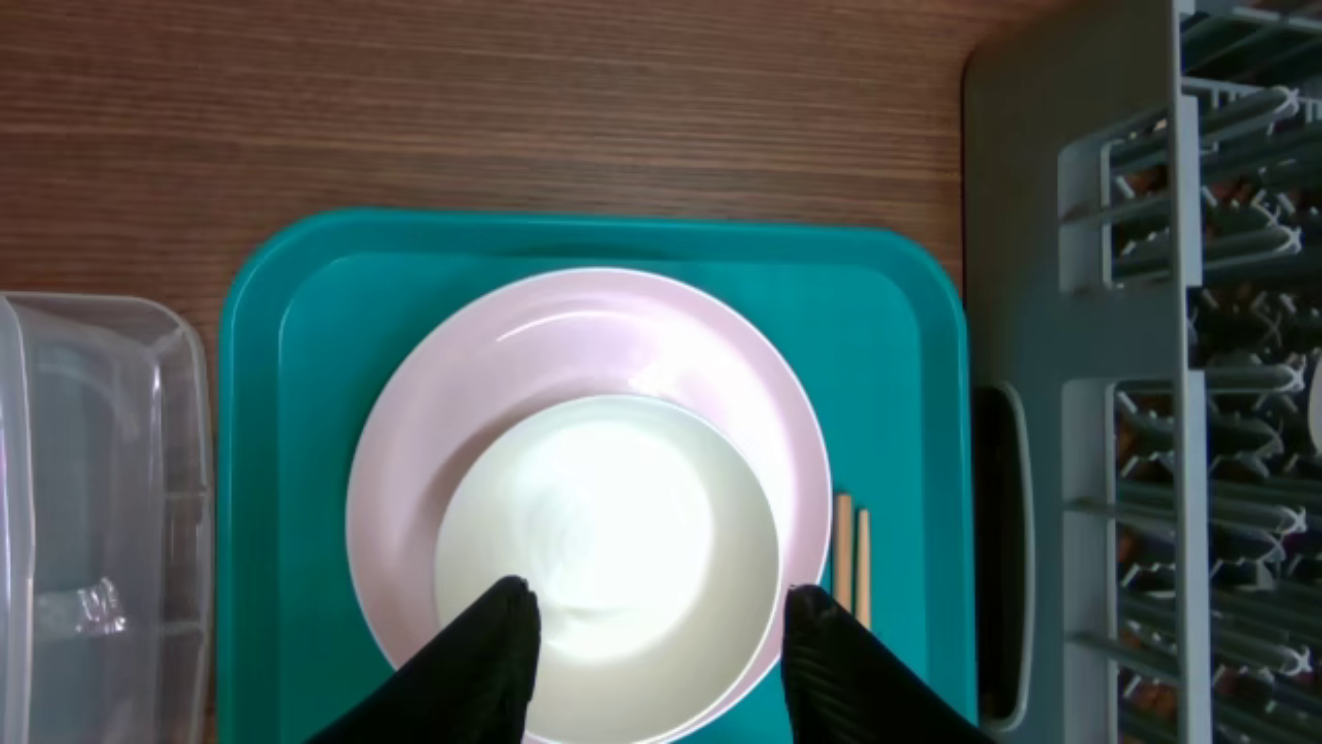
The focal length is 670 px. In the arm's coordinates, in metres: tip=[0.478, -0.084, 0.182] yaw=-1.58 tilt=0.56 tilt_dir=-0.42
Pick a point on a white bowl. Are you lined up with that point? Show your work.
White bowl: at (612, 507)
Going straight down, the gripper lands at: (551, 481)
Error right in the picture ≈ 0.024 m
Error up in the picture ≈ -0.011 m
Picture right, in the arm's axes = (cos(yaw), sin(yaw)) = (cos(-1.58), sin(-1.58)) = (-0.009, -1.000)
Picture up, in the arm's axes = (-sin(yaw), cos(yaw)) = (1.000, -0.009)
Move = error right × picture right + error up × picture up = 0.024 × (-0.009, -1.000) + (-0.011) × (1.000, -0.009) = (-0.011, -0.024) m
Goal = tip + move = (0.478, -0.084) + (-0.011, -0.024) = (0.467, -0.108) m
Distance to move = √((-0.011)² + (-0.024)²) = 0.026 m
Lined up (within 0.02 m)? 0.026 ≥ 0.02, so no
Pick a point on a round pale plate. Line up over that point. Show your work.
Round pale plate: at (585, 331)
Going straight down, the gripper lands at: (551, 481)
Error right in the picture ≈ 0.011 m
Error up in the picture ≈ 0.059 m
Picture right, in the arm's axes = (cos(yaw), sin(yaw)) = (cos(-1.58), sin(-1.58)) = (-0.009, -1.000)
Picture up, in the arm's axes = (-sin(yaw), cos(yaw)) = (1.000, -0.009)
Move = error right × picture right + error up × picture up = 0.011 × (-0.009, -1.000) + 0.059 × (1.000, -0.009) = (0.059, -0.012) m
Goal = tip + move = (0.478, -0.084) + (0.059, -0.012) = (0.537, -0.096) m
Distance to move = √(0.059² + (-0.012)²) = 0.060 m
Lined up already (within 0.02 m)? 0.060 ≥ 0.02, so no
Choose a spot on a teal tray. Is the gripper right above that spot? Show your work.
Teal tray: at (364, 275)
Going straight down, the gripper lands at: (551, 481)
Error right in the picture ≈ -0.073 m
Error up in the picture ≈ 0.079 m
Picture right, in the arm's axes = (cos(yaw), sin(yaw)) = (cos(-1.58), sin(-1.58)) = (-0.009, -1.000)
Picture up, in the arm's axes = (-sin(yaw), cos(yaw)) = (1.000, -0.009)
Move = error right × picture right + error up × picture up = -0.073 × (-0.009, -1.000) + 0.079 × (1.000, -0.009) = (0.080, 0.072) m
Goal = tip + move = (0.478, -0.084) + (0.080, 0.072) = (0.558, -0.012) m
Distance to move = √(0.080² + 0.072²) = 0.108 m
Lined up (within 0.02 m)? 0.108 ≥ 0.02, so no
